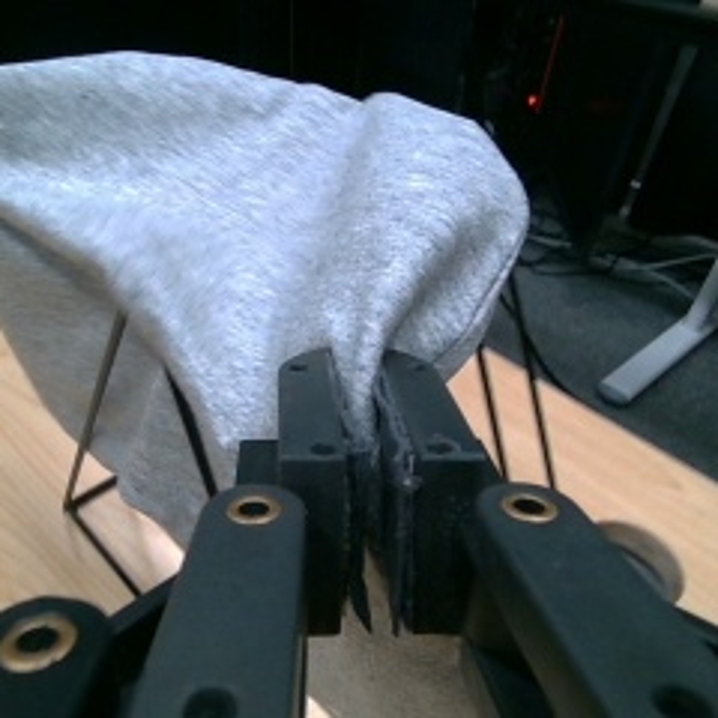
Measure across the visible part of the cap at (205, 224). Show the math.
Physical size ≈ 13.9 cm
Edges: (13, 347), (402, 100)
Apparent size = √((402 − 13)² + (347 − 100)²) = 461 px
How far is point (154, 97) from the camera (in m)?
0.188
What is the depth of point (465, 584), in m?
0.079
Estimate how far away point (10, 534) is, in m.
0.314
